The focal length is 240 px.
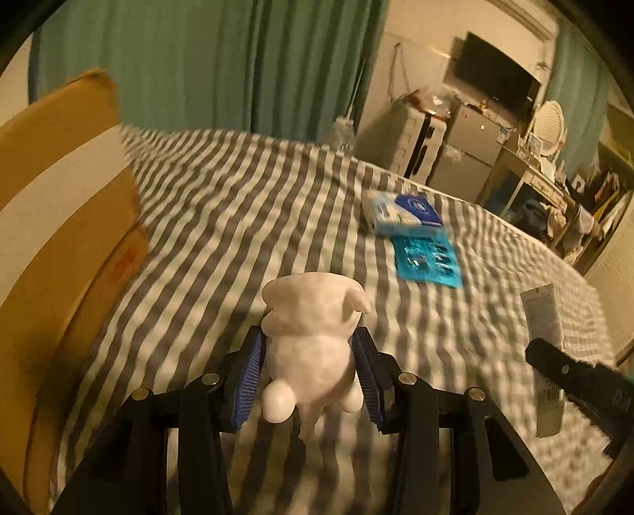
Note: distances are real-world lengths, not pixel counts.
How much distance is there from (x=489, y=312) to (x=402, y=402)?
0.171 m

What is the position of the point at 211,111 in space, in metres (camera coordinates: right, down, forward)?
(-0.625, -1.042, 1.245)

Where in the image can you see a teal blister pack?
(428, 258)

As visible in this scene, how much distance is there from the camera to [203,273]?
0.546ft

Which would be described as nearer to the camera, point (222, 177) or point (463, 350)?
point (463, 350)

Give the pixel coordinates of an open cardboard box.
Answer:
[59,221]

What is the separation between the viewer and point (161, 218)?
0.635 feet

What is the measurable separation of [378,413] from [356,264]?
134 millimetres

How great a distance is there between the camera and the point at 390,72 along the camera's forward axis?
1157 mm

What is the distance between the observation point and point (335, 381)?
0.313ft

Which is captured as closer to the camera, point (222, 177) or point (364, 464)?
point (364, 464)

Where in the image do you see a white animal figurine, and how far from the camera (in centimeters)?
[312, 340], 9.9 centimeters

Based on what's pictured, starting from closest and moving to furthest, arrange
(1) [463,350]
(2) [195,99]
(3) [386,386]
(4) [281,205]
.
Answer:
(3) [386,386] < (1) [463,350] < (4) [281,205] < (2) [195,99]

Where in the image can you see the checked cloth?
(237, 221)

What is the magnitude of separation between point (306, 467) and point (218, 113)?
5.893 feet

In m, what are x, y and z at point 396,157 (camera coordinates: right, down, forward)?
(0.522, -0.671, 1.253)

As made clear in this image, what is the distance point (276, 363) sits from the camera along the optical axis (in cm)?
9.7

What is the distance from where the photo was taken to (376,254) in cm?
19.8

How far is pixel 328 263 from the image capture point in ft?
0.607

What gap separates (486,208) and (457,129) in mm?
783

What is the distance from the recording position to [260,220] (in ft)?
0.672
